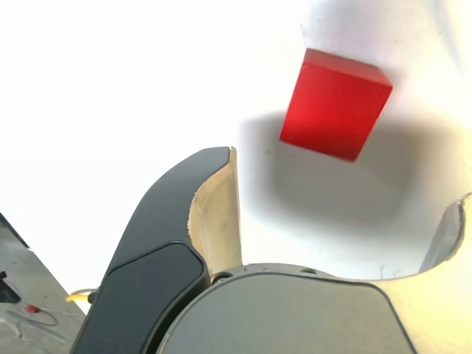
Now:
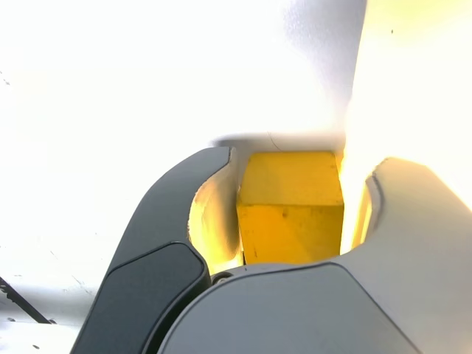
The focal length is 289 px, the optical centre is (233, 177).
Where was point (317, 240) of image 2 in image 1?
out of view
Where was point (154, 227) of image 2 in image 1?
on the gripper
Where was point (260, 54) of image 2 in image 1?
out of view
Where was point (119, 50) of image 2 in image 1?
out of view
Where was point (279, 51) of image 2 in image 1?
out of view
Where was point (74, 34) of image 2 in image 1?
out of view
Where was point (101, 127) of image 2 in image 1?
out of view
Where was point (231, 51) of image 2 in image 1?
out of view
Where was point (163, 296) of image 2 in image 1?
on the gripper
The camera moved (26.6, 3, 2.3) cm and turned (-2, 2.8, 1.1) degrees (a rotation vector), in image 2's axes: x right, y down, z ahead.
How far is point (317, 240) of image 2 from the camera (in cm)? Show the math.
Match in image 1: out of view, so can't triangulate
Depth by eye ≈ 11.4 cm
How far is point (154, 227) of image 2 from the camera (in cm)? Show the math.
Match in image 1: it moves with the camera, so can't triangulate
Depth by eye ≈ 8.0 cm
